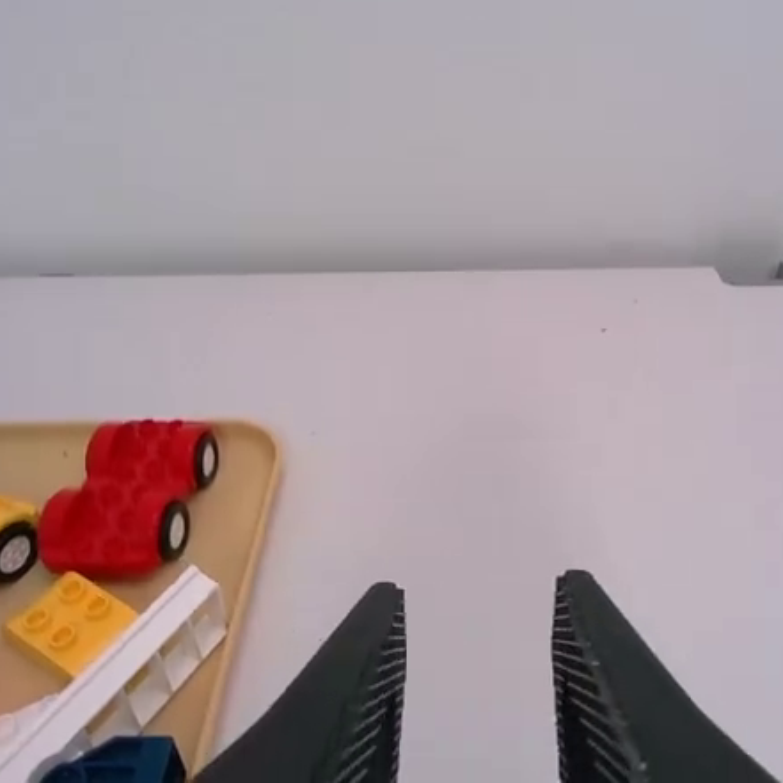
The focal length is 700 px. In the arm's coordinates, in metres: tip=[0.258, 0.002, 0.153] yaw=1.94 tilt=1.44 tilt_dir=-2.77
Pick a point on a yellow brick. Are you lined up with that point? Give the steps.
Yellow brick: pixel (68, 624)
Where the gripper would land if lowered vertically: below the picture
Error right in the picture ≈ -0.172 m
Error up in the picture ≈ 0.116 m
Picture right, in the arm's axes = (cos(yaw), sin(yaw)) = (cos(1.94), sin(1.94)) = (-0.361, 0.933)
Picture up, in the arm's axes = (-sin(yaw), cos(yaw)) = (-0.933, -0.361)
Move = error right · picture right + error up · picture up = -0.172 · (-0.361, 0.933) + 0.116 · (-0.933, -0.361) = (-0.046, -0.202) m
Target = tip + move = (0.258, 0.002) + (-0.046, -0.202) = (0.212, -0.200) m
Distance to move = √((-0.046)² + (-0.202)²) = 0.207 m
Lined up (within 0.02 m)? 0.207 ≥ 0.02, so no
